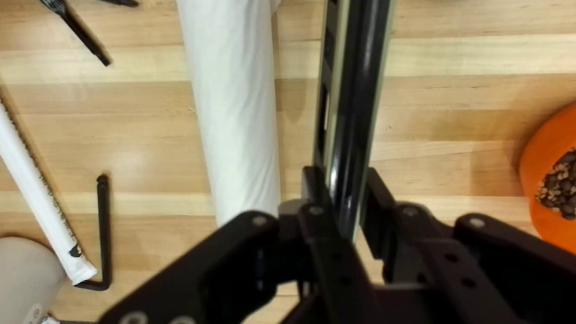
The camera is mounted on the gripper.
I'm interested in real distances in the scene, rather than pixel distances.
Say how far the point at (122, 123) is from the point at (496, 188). 30.1 centimeters
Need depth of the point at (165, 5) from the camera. 24.8 centimeters
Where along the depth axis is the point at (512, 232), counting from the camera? 11.8 centimeters
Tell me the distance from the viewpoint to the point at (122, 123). 30.2 centimeters
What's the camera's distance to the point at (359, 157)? 14.0 centimeters
